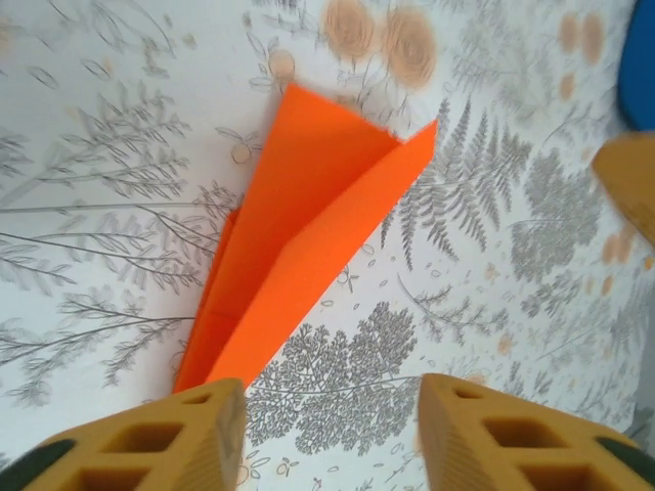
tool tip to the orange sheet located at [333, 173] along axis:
10.9 centimeters
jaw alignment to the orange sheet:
0.1 centimeters right, then 2.3 centimeters up
